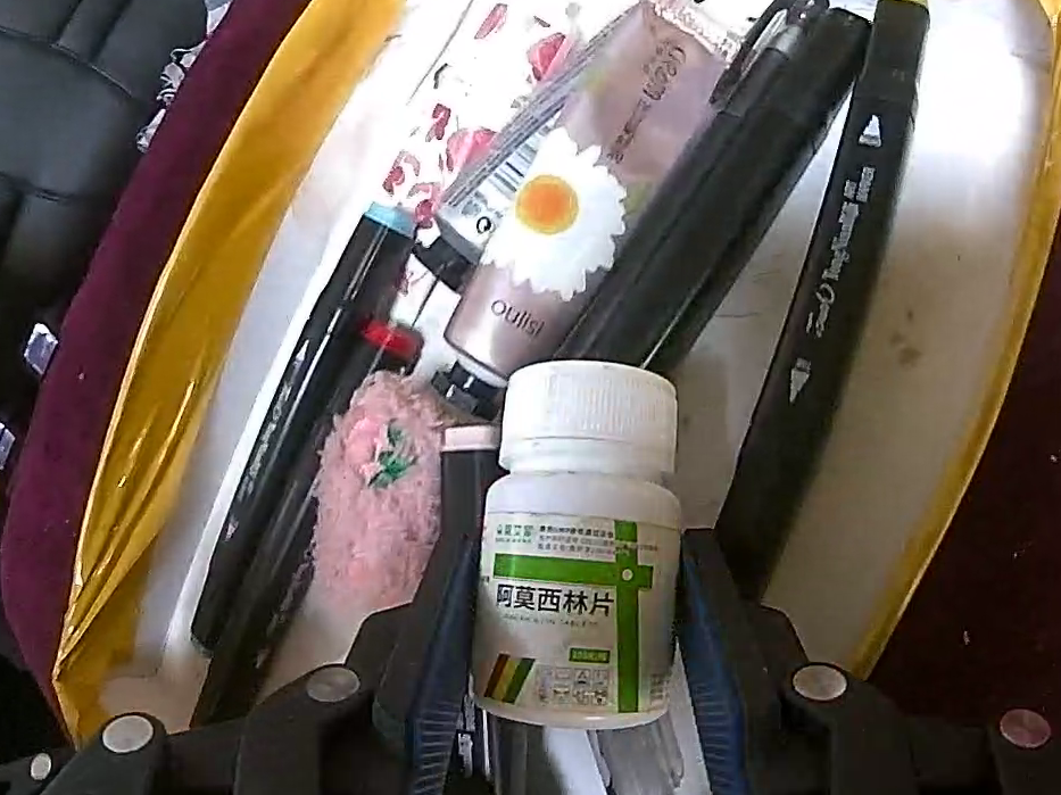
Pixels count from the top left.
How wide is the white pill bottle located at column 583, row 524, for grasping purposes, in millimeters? 31
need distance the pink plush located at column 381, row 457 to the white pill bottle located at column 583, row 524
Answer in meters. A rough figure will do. 0.06
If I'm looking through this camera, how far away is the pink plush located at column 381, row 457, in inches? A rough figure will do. 6
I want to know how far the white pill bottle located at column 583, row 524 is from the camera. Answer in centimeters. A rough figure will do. 10
